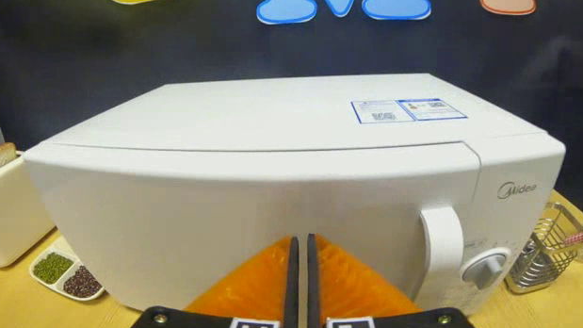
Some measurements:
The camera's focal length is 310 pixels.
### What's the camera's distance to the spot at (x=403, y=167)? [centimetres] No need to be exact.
About 14 centimetres.

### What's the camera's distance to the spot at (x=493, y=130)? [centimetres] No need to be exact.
About 17 centimetres.

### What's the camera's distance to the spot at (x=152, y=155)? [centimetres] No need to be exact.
About 17 centimetres.

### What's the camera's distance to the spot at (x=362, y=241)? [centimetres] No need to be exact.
About 17 centimetres.

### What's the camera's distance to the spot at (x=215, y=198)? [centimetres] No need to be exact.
About 16 centimetres.

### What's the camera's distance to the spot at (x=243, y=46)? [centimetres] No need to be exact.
About 55 centimetres.

